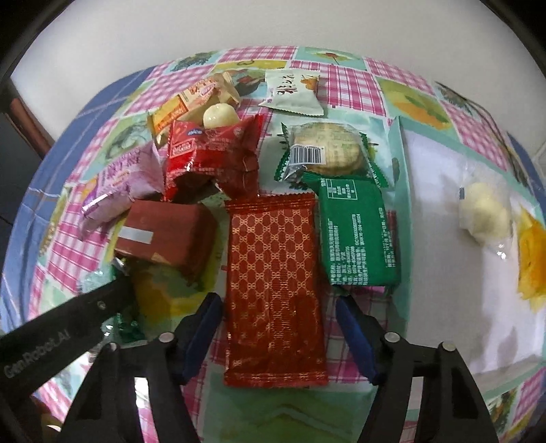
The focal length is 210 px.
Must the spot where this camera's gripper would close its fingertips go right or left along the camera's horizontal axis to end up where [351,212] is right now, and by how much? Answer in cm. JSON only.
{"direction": "right", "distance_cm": 4.2}

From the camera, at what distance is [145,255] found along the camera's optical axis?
112 millimetres

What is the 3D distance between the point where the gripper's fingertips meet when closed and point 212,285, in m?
0.043

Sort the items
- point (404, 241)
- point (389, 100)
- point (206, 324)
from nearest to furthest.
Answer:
point (206, 324)
point (404, 241)
point (389, 100)

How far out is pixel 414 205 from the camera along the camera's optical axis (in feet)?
0.466

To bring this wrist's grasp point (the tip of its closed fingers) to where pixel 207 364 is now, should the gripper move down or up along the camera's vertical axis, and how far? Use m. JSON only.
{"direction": "down", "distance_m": 0.041}

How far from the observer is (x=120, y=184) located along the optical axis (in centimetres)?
12.3

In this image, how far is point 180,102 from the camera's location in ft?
0.542

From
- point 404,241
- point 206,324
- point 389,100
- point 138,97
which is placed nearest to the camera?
point 206,324

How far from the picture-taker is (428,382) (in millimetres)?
50

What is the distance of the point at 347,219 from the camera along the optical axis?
11.4 cm

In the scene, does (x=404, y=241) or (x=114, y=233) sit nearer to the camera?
(x=404, y=241)

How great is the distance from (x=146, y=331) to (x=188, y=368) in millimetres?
82

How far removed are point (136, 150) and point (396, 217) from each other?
21.3 centimetres

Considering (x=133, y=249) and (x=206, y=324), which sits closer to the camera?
(x=206, y=324)

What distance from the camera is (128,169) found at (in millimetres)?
127

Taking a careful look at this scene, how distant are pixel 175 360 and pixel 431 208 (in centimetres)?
19.9

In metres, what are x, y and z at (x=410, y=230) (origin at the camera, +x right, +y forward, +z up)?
(0.078, 0.105, 0.006)

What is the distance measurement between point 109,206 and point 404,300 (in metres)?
0.214

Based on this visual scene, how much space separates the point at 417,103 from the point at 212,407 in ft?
1.272

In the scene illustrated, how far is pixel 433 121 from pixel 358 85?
109 millimetres

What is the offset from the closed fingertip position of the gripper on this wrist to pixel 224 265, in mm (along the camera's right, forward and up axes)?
(-35, 5, 20)

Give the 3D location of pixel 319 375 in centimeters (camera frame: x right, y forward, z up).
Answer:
(2.4, 9.9, -7.6)

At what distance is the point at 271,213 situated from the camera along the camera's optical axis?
5.18 inches

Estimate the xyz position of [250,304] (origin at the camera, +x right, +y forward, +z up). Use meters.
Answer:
(-0.015, 0.115, -0.037)

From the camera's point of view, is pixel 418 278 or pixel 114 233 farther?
pixel 114 233

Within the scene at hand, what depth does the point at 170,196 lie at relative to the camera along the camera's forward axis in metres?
0.134
